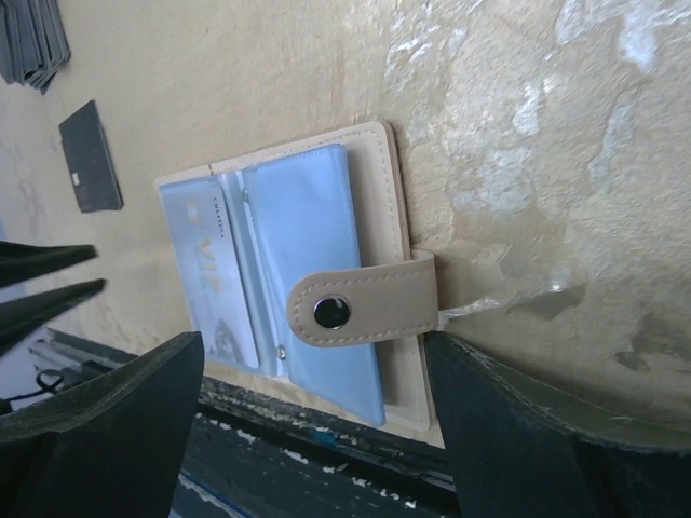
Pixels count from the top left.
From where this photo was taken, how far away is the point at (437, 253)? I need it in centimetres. The point at (437, 253) sits about 14.4 cm away.
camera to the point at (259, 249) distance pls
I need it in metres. 0.188 m.
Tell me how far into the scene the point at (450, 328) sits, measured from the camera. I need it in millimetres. About 148 mm.
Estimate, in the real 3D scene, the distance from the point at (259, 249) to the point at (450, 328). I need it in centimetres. My estimate is 8.2 cm.
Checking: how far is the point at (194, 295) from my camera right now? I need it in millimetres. The depth is 237 mm.
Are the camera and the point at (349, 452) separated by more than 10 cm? yep
